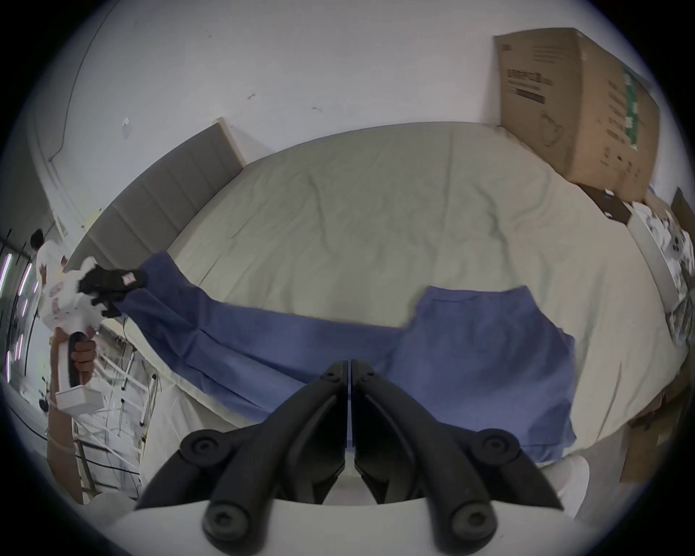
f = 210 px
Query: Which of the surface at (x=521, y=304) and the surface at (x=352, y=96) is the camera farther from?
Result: The surface at (x=352, y=96).
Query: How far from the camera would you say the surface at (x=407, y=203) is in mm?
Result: About 374 mm.
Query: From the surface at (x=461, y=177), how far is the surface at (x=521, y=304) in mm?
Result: About 334 mm.
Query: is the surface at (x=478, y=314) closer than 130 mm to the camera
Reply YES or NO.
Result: NO.
